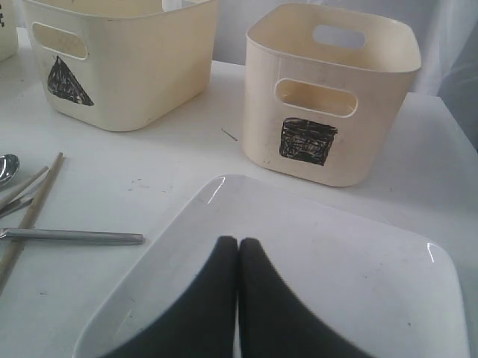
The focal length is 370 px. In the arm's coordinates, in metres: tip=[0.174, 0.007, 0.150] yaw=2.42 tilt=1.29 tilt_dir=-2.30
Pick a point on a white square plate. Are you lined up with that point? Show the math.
White square plate: at (336, 261)
Going straight down, the gripper lands: below the picture
Error right in the picture ≈ 0.101 m
Error up in the picture ≈ 0.137 m
Picture right, in the arm's axes = (cos(yaw), sin(yaw)) = (cos(2.42), sin(2.42)) = (-0.751, 0.661)
Picture up, in the arm's axes = (-sin(yaw), cos(yaw)) = (-0.661, -0.751)
Move = error right × picture right + error up × picture up = 0.101 × (-0.751, 0.661) + 0.137 × (-0.661, -0.751) = (-0.166, -0.036) m
Goal = tip + move = (0.174, 0.007) + (-0.166, -0.036) = (0.008, -0.029) m
Length of the move = √((-0.166)² + (-0.036)²) = 0.170 m
Lined up (within 0.02 m)? 0.170 ≥ 0.02, so no
